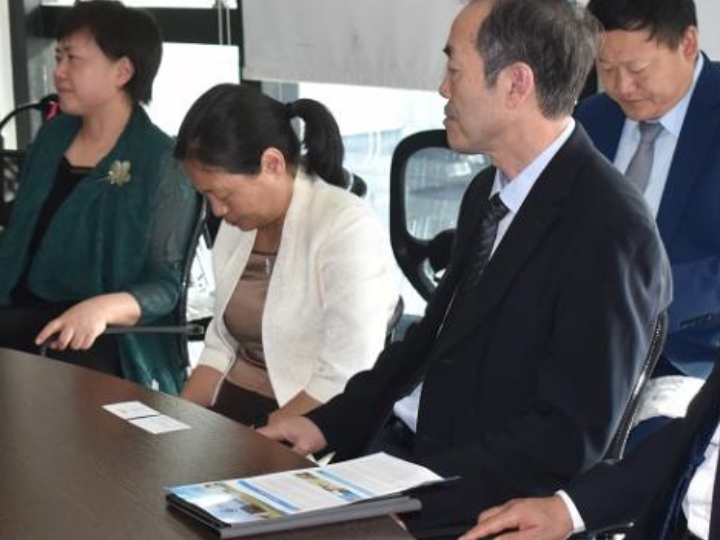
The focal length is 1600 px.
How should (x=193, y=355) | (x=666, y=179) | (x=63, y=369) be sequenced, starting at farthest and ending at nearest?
(x=193, y=355) → (x=666, y=179) → (x=63, y=369)

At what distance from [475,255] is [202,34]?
3393mm

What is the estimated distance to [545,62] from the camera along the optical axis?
104 inches

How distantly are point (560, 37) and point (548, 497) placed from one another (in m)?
0.77

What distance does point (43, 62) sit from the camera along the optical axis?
23.0ft

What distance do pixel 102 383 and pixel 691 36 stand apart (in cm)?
149

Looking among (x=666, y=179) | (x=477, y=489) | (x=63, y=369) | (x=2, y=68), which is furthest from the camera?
(x=2, y=68)

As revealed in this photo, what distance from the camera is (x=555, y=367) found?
2.52 metres

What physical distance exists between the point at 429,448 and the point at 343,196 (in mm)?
754

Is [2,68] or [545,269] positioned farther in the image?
[2,68]

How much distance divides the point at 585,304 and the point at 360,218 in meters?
0.83

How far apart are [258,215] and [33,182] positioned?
109cm

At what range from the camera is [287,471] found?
226 centimetres

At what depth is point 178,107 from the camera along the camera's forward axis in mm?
6394

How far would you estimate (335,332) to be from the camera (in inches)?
125

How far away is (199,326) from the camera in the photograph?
145 inches

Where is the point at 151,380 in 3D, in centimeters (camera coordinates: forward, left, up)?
(382, 50, -26)

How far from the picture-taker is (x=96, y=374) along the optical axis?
9.52 feet

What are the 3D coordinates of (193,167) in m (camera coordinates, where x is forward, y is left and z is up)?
(3.25, 0.34, 0.21)

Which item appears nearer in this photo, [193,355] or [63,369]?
[63,369]

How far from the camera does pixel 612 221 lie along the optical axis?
2538 millimetres

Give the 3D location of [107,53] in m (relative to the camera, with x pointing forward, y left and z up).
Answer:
(3.91, 0.62, 0.53)

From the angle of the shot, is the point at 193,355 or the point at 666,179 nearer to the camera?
the point at 666,179
